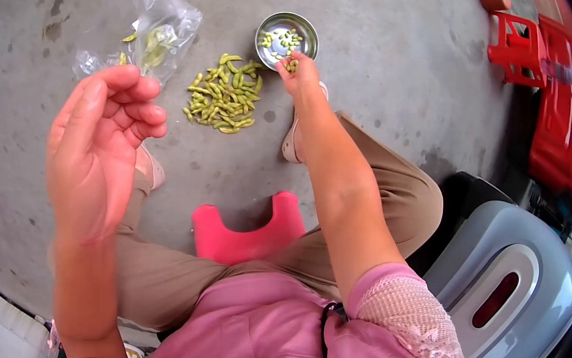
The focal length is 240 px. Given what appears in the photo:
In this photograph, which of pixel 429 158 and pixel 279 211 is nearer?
pixel 279 211

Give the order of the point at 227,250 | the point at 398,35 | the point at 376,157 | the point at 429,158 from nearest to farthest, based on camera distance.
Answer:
1. the point at 376,157
2. the point at 227,250
3. the point at 398,35
4. the point at 429,158

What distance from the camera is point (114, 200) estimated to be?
0.128m

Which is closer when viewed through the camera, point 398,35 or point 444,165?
point 398,35

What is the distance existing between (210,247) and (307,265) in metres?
0.272

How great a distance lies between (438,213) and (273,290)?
27.0cm

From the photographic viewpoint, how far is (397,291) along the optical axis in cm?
18.3

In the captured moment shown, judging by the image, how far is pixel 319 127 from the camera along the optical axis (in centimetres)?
33.9

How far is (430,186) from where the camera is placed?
292 mm

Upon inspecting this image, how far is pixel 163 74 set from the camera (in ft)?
1.420

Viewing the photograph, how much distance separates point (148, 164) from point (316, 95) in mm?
410

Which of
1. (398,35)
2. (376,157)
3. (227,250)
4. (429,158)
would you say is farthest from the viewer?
(429,158)

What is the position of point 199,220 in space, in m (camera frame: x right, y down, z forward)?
(-0.241, 0.119, 0.622)

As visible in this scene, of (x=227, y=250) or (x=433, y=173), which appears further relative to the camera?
(x=433, y=173)

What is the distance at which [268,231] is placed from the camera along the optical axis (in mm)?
558

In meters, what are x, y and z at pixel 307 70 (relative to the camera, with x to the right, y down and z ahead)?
(0.043, -0.192, 0.389)

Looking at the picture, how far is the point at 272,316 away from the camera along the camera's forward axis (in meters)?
0.233

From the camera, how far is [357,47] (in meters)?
0.573

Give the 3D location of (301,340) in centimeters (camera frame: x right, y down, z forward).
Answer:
(2.1, 15.3, 18.7)

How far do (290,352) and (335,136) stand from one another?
0.271 m

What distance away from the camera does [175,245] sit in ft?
2.339

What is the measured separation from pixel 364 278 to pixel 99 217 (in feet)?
0.750

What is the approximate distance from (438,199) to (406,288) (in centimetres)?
16.6
